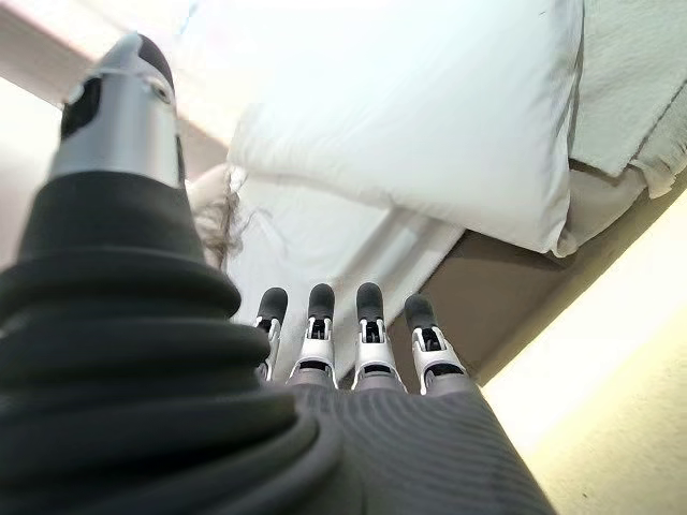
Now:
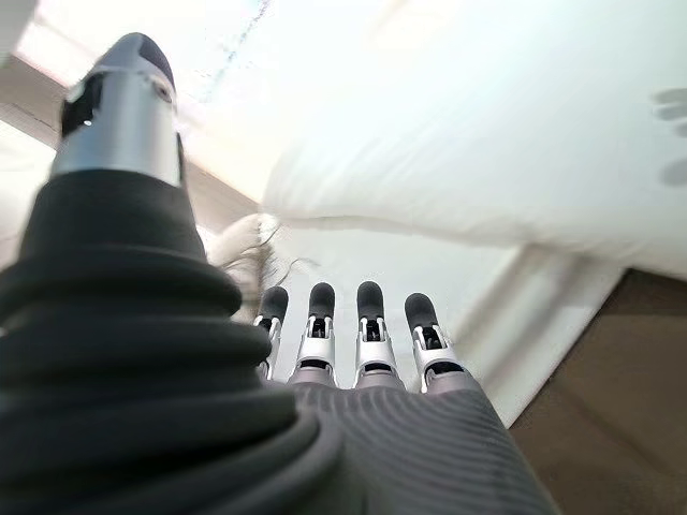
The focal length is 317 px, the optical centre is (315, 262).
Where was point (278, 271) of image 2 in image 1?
[241, 221]
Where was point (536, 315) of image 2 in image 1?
[404, 257]
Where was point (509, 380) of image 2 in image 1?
[386, 301]
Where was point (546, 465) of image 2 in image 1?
[401, 355]
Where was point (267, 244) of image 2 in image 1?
[235, 195]
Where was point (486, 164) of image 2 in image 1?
[371, 145]
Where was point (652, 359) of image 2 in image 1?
[470, 287]
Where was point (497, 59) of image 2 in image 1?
[394, 54]
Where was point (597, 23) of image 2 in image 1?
[453, 36]
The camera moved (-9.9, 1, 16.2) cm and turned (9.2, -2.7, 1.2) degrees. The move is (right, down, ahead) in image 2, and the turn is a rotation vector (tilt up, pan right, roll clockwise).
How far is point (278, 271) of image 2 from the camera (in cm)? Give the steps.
Match in image 1: (241, 221)
Lens distortion: small
With the camera's turn undone = (241, 221) rotated by (-9.2, 2.7, -1.2) degrees = (257, 274)
Disparity in x = 257 - 278 = -21 px
Pixels from centre = 257 - 315 = -58 px
Depth = (focal length × move right - pixels from centre × move ahead) / disparity = (317 × (-9.9) - (-58) × 16.2) / (-21) = (-3138.3 - (-939.6)) / (-21) = -2198.7 / (-21) = 104.7 cm
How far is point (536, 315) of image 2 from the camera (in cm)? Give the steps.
Match in image 1: (404, 257)
Lens distortion: small
With the camera's turn undone = (404, 257) rotated by (-9.2, 2.7, -1.2) degrees = (422, 306)
Disparity in x = 422 - 536 = -114 px
Pixels from centre = 422 - 315 = 107 px
Depth = (focal length × move right - pixels from centre × move ahead) / disparity = (317 × (-9.9) - 107 × 16.2) / (-114) = (-3138.3 - 1733.4) / (-114) = -4871.7 / (-114) = 42.7 cm
